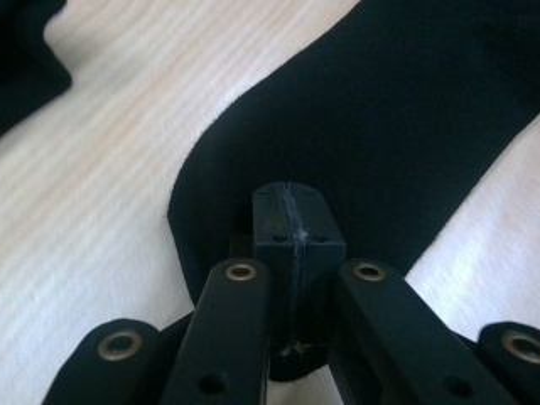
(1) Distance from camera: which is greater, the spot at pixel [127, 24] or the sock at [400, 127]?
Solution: the spot at pixel [127, 24]
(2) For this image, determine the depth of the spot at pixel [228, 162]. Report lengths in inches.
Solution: 4.2 in
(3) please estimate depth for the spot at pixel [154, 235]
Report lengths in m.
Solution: 0.113 m
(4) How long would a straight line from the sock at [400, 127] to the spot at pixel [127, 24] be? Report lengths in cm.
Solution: 11.9 cm
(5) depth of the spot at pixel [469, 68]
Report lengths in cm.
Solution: 12.7 cm
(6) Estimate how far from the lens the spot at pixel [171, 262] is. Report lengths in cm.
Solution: 10.6 cm
